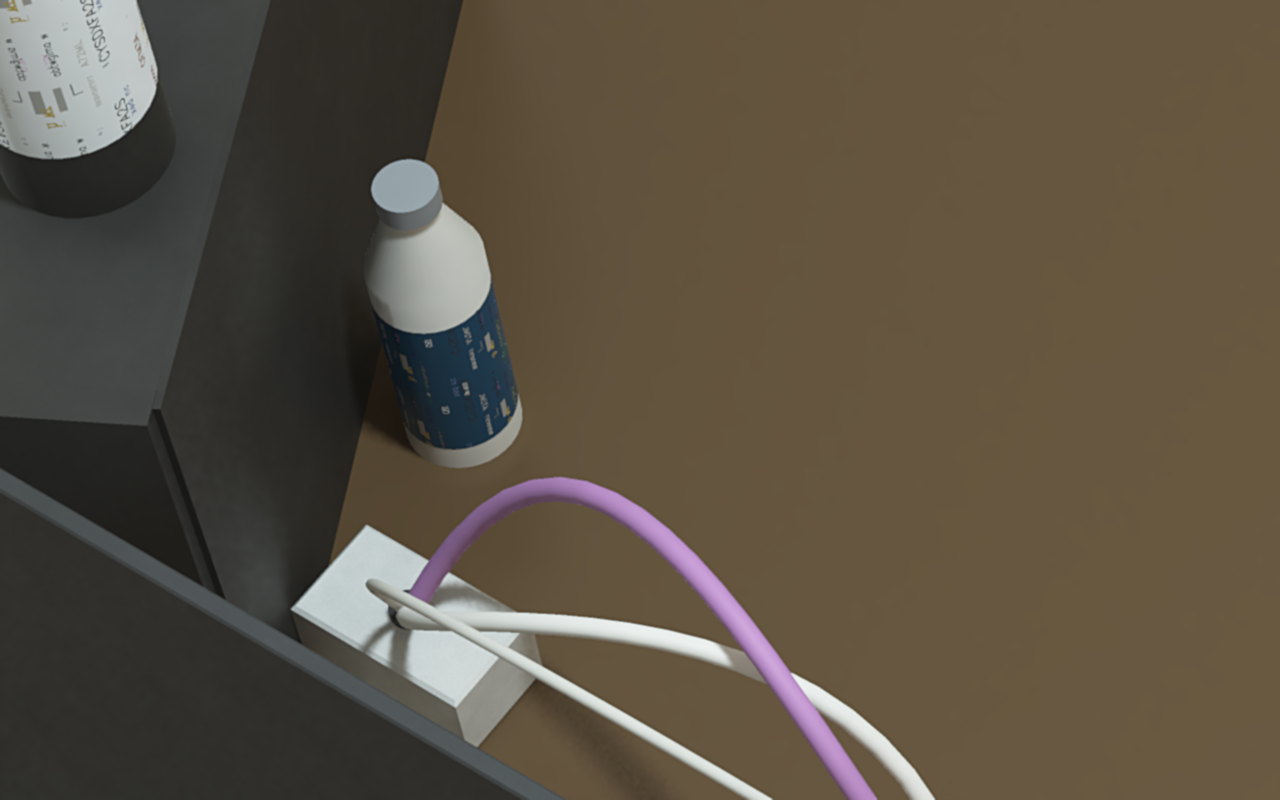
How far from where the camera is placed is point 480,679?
6.621 ft

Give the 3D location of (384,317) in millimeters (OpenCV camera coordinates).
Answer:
(-116, -37, 2059)

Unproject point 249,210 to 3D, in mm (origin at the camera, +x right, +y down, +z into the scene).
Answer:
(-168, -81, 1946)

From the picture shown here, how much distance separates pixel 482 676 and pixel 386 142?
0.30 m

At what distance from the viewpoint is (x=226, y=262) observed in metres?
1.92

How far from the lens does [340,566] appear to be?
206.0cm

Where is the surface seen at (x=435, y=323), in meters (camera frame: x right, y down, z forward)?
(-0.092, -0.035, 2.050)

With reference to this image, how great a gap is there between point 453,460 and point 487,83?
236 mm

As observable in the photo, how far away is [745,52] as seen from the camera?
7.450 ft

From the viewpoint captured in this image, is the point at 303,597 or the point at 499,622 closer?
the point at 499,622

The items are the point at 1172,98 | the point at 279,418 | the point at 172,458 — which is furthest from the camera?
the point at 1172,98

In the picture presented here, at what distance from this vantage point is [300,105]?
2.02 meters

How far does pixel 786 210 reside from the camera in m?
2.21

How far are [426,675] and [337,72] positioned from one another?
282 mm

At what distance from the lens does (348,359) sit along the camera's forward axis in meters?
2.13

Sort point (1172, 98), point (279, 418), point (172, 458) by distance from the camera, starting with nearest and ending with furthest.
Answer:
1. point (172, 458)
2. point (279, 418)
3. point (1172, 98)

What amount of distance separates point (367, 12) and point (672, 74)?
0.672 ft

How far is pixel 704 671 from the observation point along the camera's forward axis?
81.03 inches

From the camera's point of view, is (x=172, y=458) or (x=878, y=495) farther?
(x=878, y=495)

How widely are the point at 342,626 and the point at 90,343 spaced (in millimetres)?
239

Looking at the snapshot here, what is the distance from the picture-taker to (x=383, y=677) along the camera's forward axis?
80.32 inches

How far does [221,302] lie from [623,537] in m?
0.28
